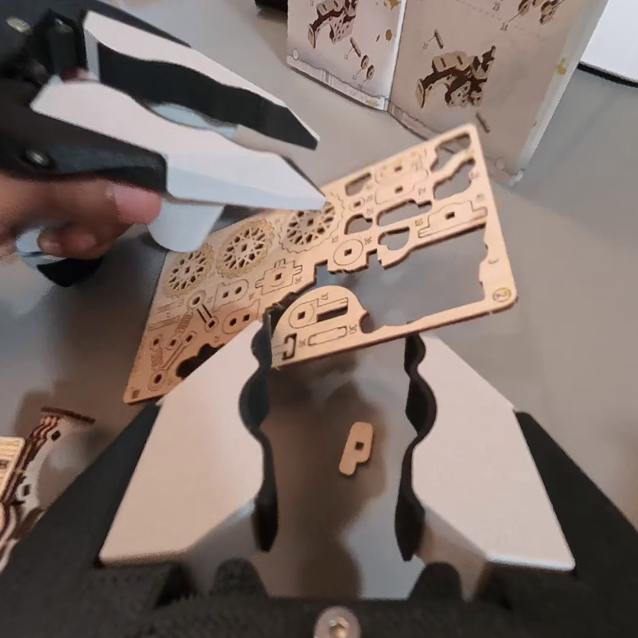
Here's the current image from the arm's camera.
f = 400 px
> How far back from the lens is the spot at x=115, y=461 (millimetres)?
78
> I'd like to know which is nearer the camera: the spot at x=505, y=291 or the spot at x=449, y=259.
spot at x=505, y=291
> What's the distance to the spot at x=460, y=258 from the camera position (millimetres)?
184
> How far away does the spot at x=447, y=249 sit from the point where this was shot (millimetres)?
188
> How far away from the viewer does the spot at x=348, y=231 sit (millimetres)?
179
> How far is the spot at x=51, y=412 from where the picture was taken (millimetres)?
171
